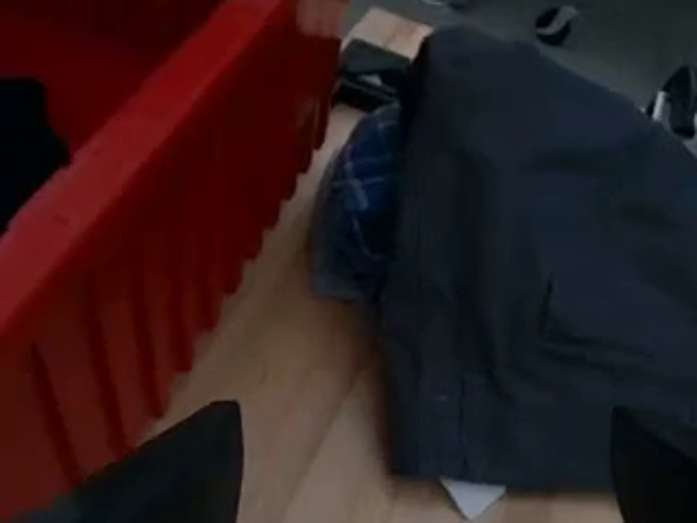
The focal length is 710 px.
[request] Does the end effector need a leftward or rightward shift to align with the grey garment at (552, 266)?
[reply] right
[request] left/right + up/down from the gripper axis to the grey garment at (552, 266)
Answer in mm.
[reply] 92 right, then 56 down
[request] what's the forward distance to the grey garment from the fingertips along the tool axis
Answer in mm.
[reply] 291
